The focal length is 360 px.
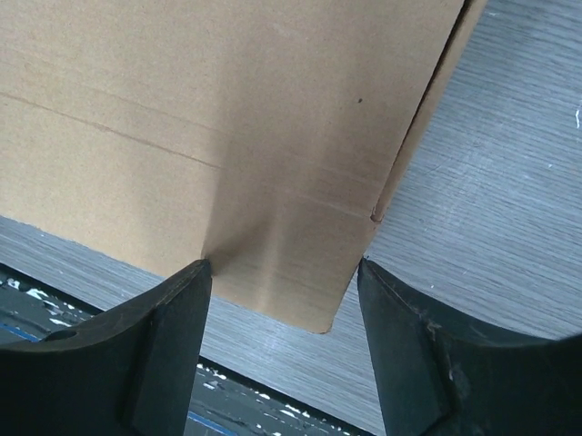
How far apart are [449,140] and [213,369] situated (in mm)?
234

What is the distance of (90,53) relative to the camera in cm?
12.5

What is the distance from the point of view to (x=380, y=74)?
110mm

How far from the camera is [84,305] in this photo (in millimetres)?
290

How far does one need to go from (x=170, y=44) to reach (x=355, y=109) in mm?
65

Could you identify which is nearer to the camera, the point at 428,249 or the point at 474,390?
the point at 474,390

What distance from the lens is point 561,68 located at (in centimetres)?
15.0

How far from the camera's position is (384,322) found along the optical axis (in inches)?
4.27

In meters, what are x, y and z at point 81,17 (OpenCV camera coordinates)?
(-0.070, -0.070, 0.121)

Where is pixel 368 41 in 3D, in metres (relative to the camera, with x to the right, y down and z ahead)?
(0.025, -0.055, 0.107)

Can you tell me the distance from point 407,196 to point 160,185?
12.3cm

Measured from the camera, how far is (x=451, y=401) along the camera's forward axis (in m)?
0.065

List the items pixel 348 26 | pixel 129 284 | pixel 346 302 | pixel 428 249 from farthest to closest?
pixel 129 284, pixel 346 302, pixel 428 249, pixel 348 26

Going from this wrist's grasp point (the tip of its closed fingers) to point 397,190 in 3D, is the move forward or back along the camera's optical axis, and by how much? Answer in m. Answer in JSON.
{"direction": "forward", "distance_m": 0.039}

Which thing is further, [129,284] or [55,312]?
[55,312]

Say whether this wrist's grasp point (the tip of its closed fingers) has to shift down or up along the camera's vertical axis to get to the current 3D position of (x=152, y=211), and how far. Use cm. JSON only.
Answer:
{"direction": "up", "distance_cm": 2.2}

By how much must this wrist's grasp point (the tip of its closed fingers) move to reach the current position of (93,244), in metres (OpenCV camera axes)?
(-0.084, -0.008, 0.009)

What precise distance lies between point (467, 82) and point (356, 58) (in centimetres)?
8.1

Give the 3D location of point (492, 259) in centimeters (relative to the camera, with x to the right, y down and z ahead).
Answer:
(11.0, 2.0, 19.0)

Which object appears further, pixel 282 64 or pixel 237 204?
pixel 237 204

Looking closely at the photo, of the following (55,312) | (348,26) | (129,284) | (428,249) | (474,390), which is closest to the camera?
(474,390)

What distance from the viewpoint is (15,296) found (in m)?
0.307

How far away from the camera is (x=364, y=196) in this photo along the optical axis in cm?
12.6

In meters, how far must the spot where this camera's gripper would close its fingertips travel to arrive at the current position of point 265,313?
0.024

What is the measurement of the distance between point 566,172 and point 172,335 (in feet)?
0.602

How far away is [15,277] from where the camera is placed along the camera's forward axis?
0.978 feet
